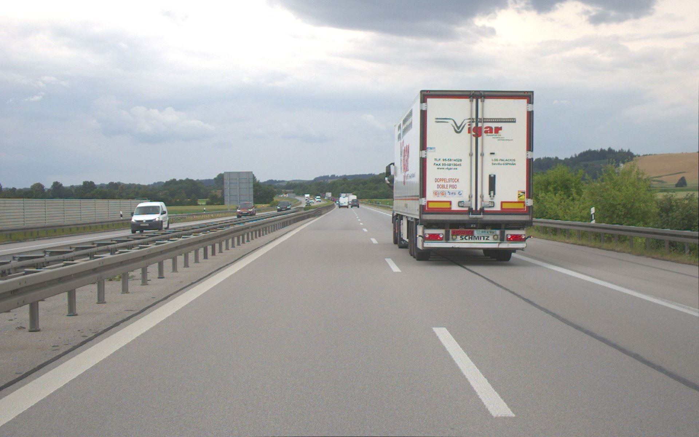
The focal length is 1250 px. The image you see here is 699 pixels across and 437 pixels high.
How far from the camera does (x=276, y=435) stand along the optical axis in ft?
26.3

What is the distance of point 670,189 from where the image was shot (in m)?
48.0

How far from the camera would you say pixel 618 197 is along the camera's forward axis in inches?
1906

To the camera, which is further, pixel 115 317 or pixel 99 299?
pixel 99 299

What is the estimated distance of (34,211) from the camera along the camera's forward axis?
70294mm

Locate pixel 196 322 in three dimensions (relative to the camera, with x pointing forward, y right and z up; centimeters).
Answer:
(1530, -185, -131)

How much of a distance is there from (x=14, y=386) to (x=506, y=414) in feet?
13.2

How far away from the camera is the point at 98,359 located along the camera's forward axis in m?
11.7

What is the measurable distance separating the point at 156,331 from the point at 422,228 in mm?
20005

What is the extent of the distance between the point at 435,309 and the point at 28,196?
55506 mm

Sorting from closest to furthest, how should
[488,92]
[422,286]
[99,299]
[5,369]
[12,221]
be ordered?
[5,369], [99,299], [422,286], [488,92], [12,221]

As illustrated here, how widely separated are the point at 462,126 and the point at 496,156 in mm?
985

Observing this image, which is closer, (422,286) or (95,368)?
(95,368)

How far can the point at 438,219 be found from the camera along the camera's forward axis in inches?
1075

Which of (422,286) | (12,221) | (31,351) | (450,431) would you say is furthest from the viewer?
(12,221)

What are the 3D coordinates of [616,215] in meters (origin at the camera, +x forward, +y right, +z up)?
(49.24, 10.65, -0.03)

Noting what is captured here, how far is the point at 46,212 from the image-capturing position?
73001 millimetres

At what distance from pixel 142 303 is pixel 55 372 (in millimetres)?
7208

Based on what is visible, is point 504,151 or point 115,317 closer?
point 115,317

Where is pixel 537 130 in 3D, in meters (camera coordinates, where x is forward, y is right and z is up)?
(27.40, 4.18, 1.82)

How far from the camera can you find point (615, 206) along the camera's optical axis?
160ft

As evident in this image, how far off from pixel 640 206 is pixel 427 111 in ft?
64.6

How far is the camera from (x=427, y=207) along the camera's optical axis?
97.7 ft
